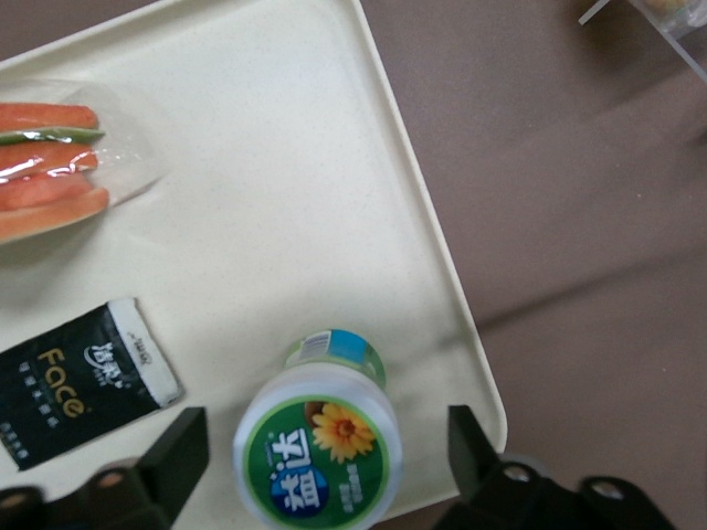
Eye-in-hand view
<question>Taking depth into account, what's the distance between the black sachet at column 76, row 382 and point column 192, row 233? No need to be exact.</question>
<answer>approx. 83mm</answer>
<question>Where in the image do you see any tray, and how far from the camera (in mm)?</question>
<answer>column 277, row 200, 207mm</answer>
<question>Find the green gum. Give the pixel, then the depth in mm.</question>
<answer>column 317, row 448, 137mm</answer>
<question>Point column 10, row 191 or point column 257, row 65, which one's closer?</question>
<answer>point column 10, row 191</answer>
